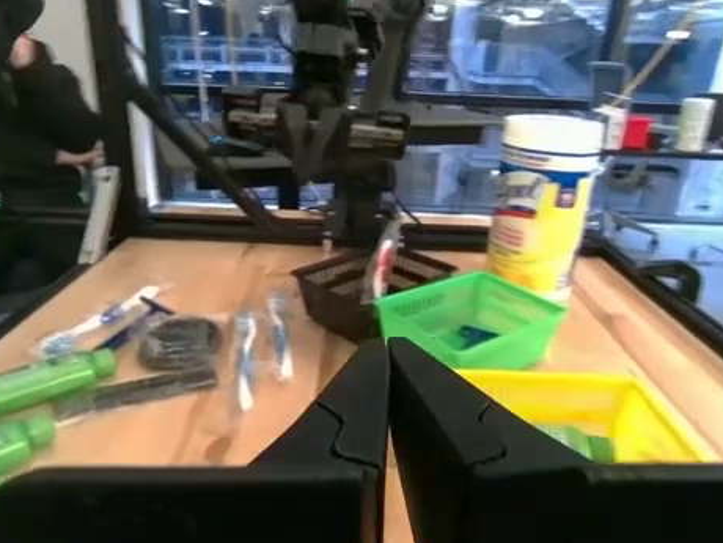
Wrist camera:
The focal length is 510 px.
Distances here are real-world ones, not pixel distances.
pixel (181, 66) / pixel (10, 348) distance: 327cm
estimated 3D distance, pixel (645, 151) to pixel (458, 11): 159cm
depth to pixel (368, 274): 58cm
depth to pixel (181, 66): 330cm
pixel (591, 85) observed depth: 318cm
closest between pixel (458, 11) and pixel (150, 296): Pixel (150, 296)
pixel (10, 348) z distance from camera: 48cm
